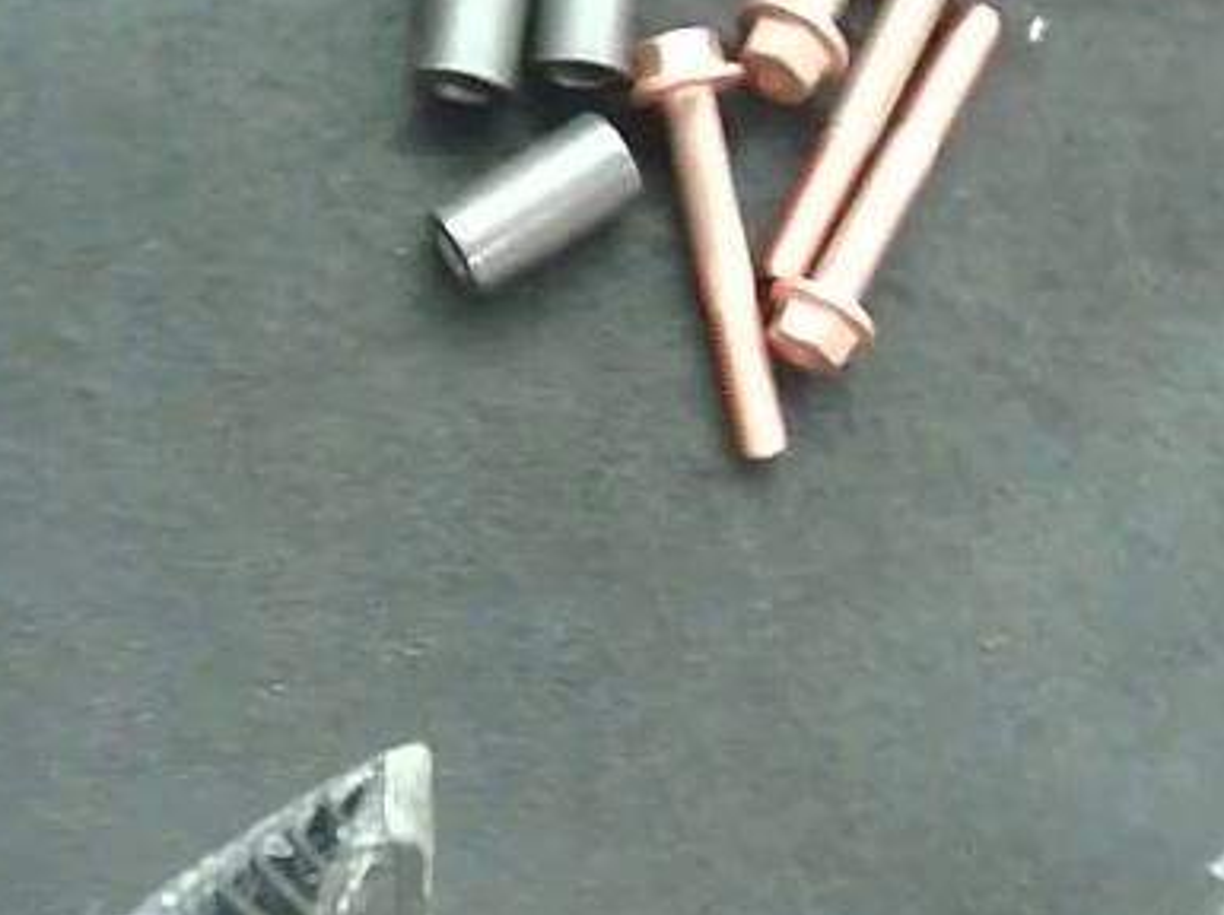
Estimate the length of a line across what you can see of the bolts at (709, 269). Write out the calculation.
True size ≈ 7.3 cm
Opposite edges: (679, 29), (732, 442)
Size in the image = sqrt((732 - 679)^2 + (442 - 29)^2) = 416 px
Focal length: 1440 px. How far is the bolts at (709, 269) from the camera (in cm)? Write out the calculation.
Distance from the camera = focal length * true size / size in the image = 1440 * 7.3 / 416 = 25.3 cm
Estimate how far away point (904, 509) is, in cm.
27.5
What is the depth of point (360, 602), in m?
0.260
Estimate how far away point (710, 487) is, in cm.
26.9
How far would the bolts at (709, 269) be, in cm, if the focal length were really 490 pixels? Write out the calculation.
Distance from the camera = focal length * true size / size in the image = 490 * 7.3 / 416 = 8.6 cm
